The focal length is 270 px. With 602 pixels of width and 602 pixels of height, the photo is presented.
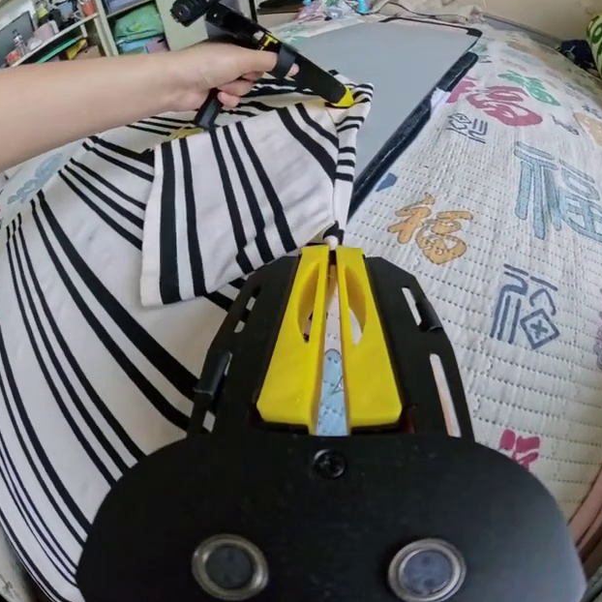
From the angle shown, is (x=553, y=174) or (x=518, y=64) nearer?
(x=553, y=174)

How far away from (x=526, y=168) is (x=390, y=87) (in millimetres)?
249

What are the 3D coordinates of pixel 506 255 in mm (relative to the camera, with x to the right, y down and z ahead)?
(176, -33, 189)

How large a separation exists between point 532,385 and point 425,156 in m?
0.254

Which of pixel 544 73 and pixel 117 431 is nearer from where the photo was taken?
pixel 117 431

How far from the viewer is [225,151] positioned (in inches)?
10.96

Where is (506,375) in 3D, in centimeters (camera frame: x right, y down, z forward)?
(13.8, 5.8, 15.3)

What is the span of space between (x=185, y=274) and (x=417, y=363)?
0.196 metres

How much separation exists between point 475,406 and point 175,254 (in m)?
0.258

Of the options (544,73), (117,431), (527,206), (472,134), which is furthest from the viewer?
(544,73)

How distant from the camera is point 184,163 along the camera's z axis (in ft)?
0.914

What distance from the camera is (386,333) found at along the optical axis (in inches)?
3.12

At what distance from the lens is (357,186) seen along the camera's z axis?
0.234m

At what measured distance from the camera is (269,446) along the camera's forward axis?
5.4cm

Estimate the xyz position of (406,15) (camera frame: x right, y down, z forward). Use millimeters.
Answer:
(517, -1472, 823)

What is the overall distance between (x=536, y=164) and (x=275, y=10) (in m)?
2.056

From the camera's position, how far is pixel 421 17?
0.804 m

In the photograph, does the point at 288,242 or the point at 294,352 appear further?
the point at 288,242

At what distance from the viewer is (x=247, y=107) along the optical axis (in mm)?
331

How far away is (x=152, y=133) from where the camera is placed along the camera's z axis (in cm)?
36.0

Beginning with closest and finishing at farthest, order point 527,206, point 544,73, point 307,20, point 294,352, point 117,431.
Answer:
point 294,352 → point 117,431 → point 527,206 → point 544,73 → point 307,20

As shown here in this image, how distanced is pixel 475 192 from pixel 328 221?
0.532 feet

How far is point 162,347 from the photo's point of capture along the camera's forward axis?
19.2cm
